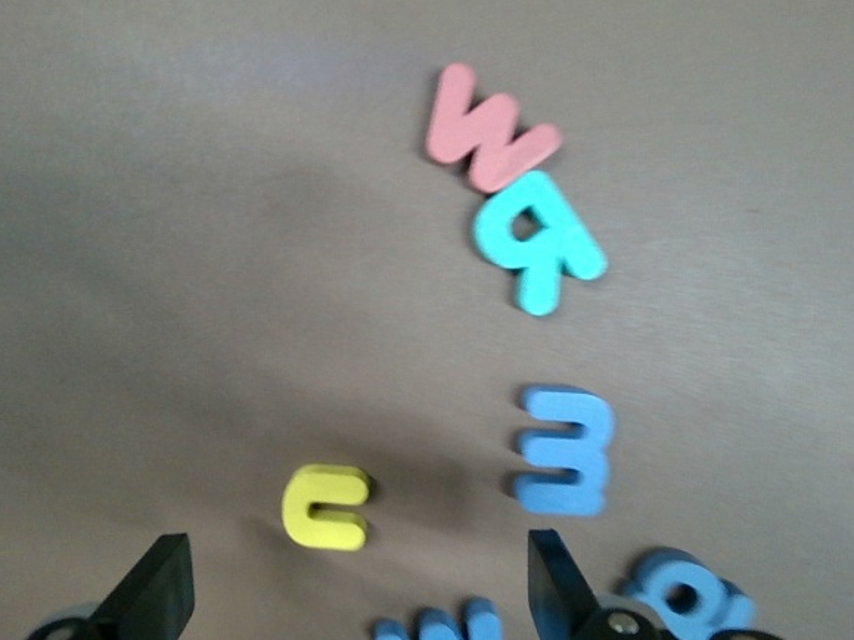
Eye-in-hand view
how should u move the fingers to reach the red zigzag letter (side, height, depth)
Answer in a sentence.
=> In the tool frame, the red zigzag letter is offset from the fingertips by 28 mm to the right, 114 mm up and 1 mm back.
